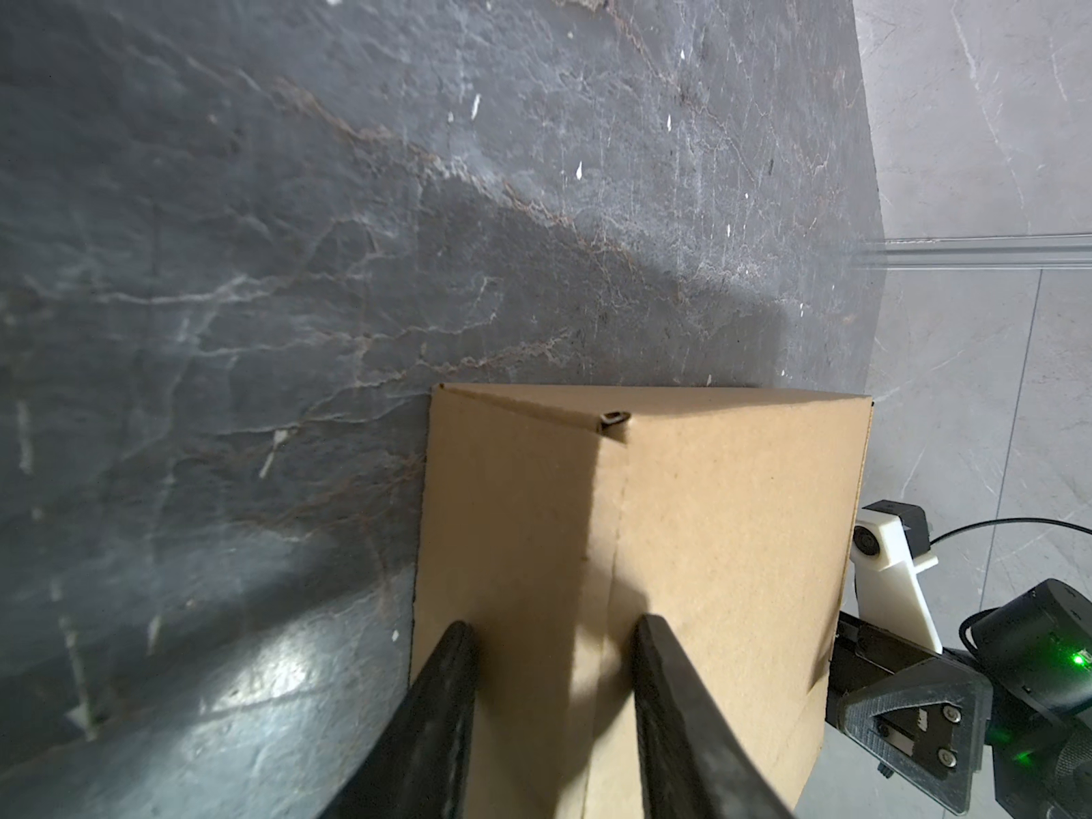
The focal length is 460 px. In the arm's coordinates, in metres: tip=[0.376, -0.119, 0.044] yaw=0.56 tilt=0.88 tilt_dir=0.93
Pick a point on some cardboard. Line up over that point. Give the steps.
Cardboard: at (716, 532)
Spot straight below the gripper: (554, 650)
Error right in the picture ≈ 0.041 m
Error up in the picture ≈ 0.014 m
Picture right, in the arm's axes = (cos(yaw), sin(yaw)) = (cos(0.56), sin(0.56)) = (0.847, 0.531)
Picture up, in the arm's axes = (-sin(yaw), cos(yaw)) = (-0.531, 0.847)
Move = error right × picture right + error up × picture up = 0.041 × (0.847, 0.531) + 0.014 × (-0.531, 0.847) = (0.027, 0.034) m
New position = tip + move = (0.376, -0.119) + (0.027, 0.034) = (0.403, -0.085) m
Distance to move = √(0.027² + 0.034²) = 0.043 m
Lined up already (within 0.02 m)? 0.043 ≥ 0.02, so no
